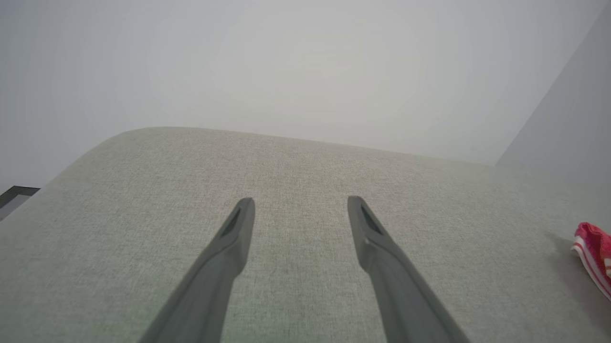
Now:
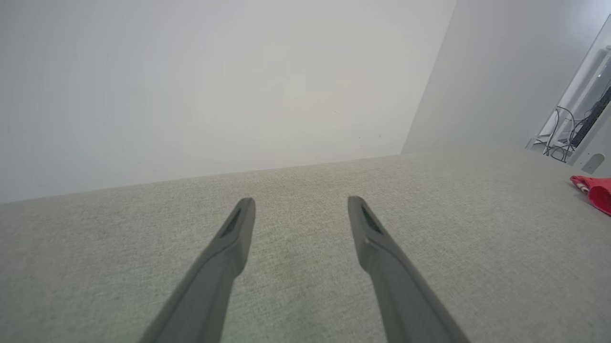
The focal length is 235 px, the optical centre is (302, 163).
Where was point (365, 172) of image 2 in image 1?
[457, 165]
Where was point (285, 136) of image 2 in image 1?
[389, 129]
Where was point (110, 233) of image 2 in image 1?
[294, 151]
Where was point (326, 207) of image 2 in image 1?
[425, 175]
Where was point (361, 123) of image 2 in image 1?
[459, 133]
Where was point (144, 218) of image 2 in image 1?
[310, 150]
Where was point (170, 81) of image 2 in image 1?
[321, 70]
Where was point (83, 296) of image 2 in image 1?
[291, 173]
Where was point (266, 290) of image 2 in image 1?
[386, 198]
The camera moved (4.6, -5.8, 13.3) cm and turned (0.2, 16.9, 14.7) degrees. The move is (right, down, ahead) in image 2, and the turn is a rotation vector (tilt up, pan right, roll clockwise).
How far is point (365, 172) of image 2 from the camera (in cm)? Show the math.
Same point in image 1: (457, 165)
Lens distortion: small
Without the rotation = (457, 165) rotated by (-0.2, -16.9, -14.7) degrees = (369, 139)
Parallax in y = 139 - 172 = -33 px
Pixels from centre = 139 - 163 = -24 px
Depth = (focal length × move down - pixels from centre × move ahead) / parallax = (235 × (-5.8) - (-24) × 13.3) / (-33) = (-1363 - (-319.2)) / (-33) = -1043.8 / (-33) = 31.6 cm
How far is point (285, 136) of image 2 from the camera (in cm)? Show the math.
Same point in image 1: (389, 129)
Lens distortion: small
Without the rotation = (389, 129) rotated by (-0.2, -16.9, -14.7) degrees = (306, 120)
Parallax in x = 306 - 285 = 21 px
Pixels from centre = 306 - 302 = 4 px
Depth = (focal length × move right - pixels from centre × move ahead) / parallax = (235 × 4.6 - 4 × 13.3) / 21 = (1081 - 53.2) / 21 = 1027.8 / 21 = 48.9 cm
